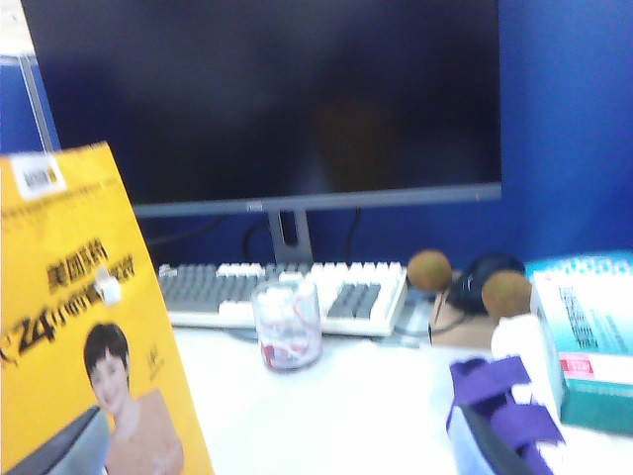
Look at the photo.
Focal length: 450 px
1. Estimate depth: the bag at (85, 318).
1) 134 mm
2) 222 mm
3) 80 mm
2
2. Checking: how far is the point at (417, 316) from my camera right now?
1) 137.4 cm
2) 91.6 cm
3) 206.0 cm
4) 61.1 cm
4
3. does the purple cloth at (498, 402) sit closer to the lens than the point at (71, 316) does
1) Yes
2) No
2
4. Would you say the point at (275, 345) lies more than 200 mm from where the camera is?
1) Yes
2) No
1
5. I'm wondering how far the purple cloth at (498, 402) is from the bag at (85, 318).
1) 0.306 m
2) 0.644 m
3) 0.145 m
1
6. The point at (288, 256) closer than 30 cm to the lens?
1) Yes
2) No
2
